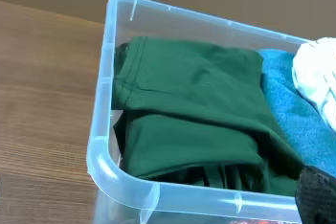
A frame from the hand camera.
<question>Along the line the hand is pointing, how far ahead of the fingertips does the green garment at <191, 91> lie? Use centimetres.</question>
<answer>Looks like 12.8 centimetres.</answer>
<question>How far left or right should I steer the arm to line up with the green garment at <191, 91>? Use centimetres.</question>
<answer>Something like 3.2 centimetres to the right.</answer>
